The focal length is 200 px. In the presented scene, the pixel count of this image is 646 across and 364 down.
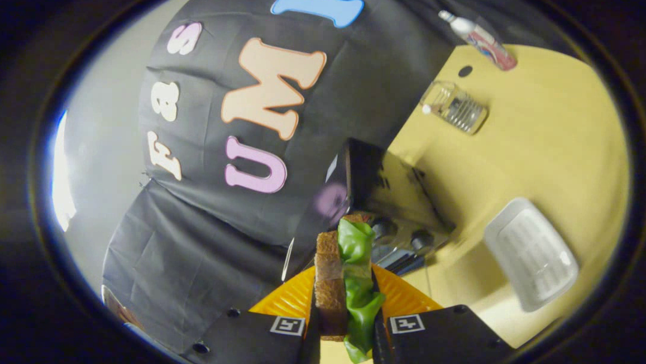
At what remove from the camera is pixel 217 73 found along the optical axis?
535 millimetres

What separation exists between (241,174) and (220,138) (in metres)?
0.213

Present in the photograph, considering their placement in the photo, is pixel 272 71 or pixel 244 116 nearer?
pixel 272 71

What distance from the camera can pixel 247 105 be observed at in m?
0.616

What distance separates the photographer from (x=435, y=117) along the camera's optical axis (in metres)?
0.431

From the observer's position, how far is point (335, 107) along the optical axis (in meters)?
0.610

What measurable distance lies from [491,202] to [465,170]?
9.5 centimetres

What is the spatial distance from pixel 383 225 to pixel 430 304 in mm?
153

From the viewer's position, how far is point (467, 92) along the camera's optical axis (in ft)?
1.051

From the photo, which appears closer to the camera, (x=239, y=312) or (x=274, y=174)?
(x=239, y=312)

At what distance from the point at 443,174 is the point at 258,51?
681 millimetres

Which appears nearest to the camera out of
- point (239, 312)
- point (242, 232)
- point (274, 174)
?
point (239, 312)

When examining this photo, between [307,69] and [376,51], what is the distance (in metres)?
0.228

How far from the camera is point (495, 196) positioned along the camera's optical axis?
21.2 centimetres

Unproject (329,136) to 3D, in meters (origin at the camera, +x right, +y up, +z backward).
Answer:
(0.020, 0.186, -0.683)

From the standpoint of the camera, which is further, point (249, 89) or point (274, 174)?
point (274, 174)

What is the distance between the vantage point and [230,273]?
2.792ft

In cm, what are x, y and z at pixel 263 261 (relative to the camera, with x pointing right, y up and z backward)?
(-32.6, -47.6, -93.8)

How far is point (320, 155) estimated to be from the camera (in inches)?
28.93

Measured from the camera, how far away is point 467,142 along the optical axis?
300mm

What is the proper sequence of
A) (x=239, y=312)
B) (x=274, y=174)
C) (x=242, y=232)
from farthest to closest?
(x=242, y=232), (x=274, y=174), (x=239, y=312)

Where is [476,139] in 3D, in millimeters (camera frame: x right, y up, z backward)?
(283, 96, -277)

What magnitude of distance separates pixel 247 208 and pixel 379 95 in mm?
841
